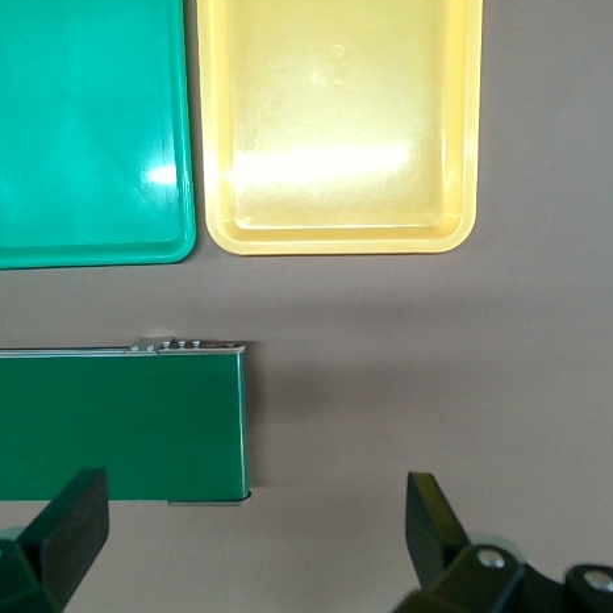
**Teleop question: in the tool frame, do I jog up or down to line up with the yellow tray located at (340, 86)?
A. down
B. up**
B

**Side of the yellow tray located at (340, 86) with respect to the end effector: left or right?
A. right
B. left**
A

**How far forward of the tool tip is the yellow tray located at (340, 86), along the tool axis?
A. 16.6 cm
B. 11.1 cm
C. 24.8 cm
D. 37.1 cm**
D

